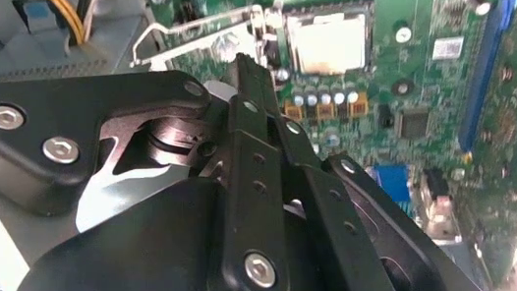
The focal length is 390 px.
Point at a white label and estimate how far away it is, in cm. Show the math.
Location: (447, 48)
Opposite edges: (433, 48), (462, 48)
Apparent size = 462 - 433 = 29 px
Actual size ≈ 1.4 cm
Depth = focal length * actual size / apparent size = 390 * 1.4 / 29 = 18.8 cm
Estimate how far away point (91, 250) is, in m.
0.063
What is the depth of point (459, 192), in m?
0.251
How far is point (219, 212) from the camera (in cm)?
7.8
